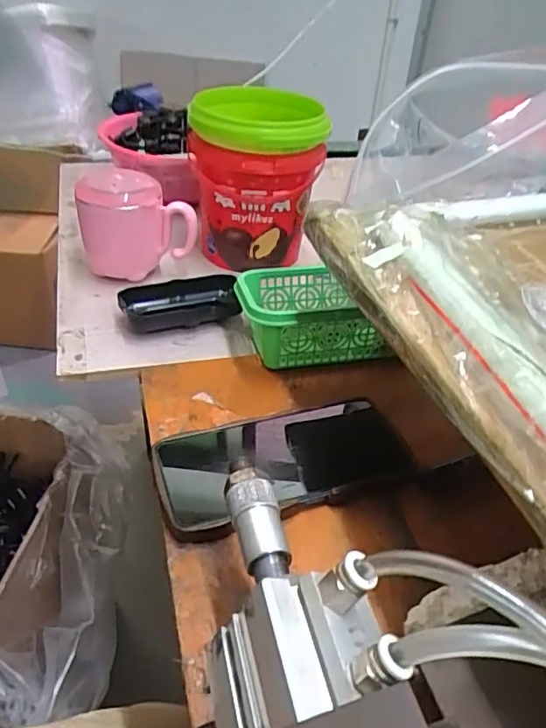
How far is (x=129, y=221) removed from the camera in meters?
0.52

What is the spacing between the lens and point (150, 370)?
0.46 metres

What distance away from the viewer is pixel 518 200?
0.39m

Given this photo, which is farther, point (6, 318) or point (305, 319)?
point (6, 318)

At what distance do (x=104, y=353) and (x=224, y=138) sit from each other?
217mm

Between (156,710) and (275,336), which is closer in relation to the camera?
(275,336)

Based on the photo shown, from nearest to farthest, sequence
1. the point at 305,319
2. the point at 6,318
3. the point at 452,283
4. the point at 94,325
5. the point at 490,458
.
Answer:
the point at 490,458, the point at 452,283, the point at 305,319, the point at 94,325, the point at 6,318

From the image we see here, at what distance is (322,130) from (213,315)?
19.8 cm

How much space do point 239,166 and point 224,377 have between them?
20.2cm

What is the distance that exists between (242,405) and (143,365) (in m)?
0.10

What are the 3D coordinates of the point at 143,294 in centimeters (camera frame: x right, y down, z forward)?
(-11.6, -6.3, 51.3)

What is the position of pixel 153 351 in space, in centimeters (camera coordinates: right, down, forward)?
(-10.0, -1.1, 47.9)

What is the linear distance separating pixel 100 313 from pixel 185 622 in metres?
0.31

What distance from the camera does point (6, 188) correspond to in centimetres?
108.1

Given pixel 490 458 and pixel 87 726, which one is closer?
pixel 490 458

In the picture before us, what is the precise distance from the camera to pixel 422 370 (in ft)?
0.89

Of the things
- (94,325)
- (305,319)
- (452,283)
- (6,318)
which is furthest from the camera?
(6,318)

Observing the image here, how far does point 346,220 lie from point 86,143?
133.9cm

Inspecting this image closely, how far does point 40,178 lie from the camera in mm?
1010

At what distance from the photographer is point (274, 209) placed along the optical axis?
553mm

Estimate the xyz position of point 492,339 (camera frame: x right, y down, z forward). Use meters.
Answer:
(0.098, -0.011, 0.256)

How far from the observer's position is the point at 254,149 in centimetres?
51.3

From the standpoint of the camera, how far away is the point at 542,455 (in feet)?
0.69
